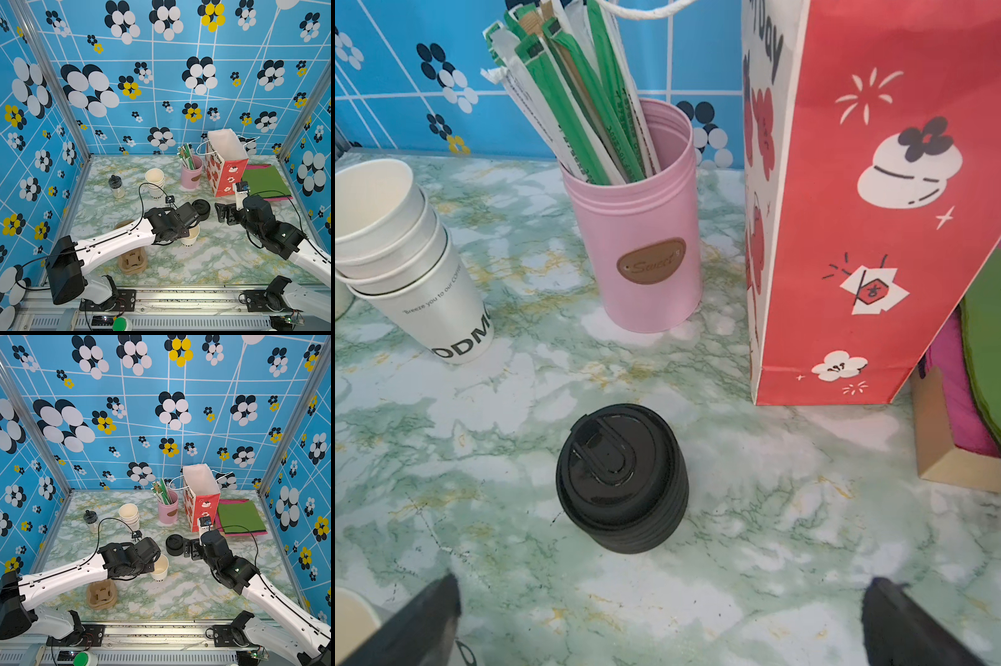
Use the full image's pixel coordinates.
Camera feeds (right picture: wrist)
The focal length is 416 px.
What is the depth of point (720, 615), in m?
0.28
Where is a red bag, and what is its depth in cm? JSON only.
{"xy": [901, 225], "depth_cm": 20.7}
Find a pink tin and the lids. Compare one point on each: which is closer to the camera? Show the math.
Pink tin: at (631, 259), depth ≈ 33.0 cm
Lids: at (621, 477), depth ≈ 27.2 cm
Depths: 27.2 < 33.0
Closer to the camera: lids
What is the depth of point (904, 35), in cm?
14.2
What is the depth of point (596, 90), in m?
0.29
